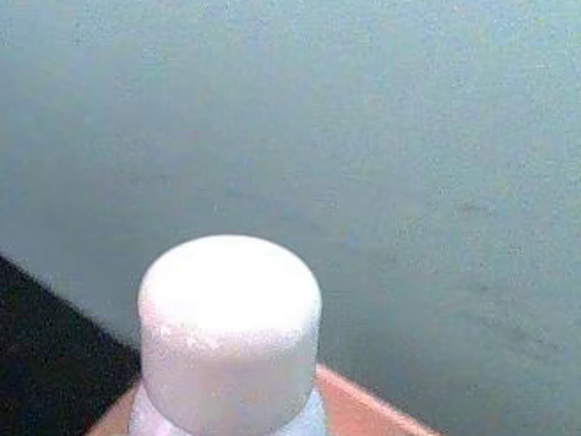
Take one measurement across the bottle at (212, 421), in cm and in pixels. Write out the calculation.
Real size ≈ 3.7 cm
Edges: (129, 424), (323, 419)
Size in pixels = √((323 - 129)² + (424 - 419)²) = 194 px
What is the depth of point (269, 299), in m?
0.113
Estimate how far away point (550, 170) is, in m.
0.338
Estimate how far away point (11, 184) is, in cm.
77.9
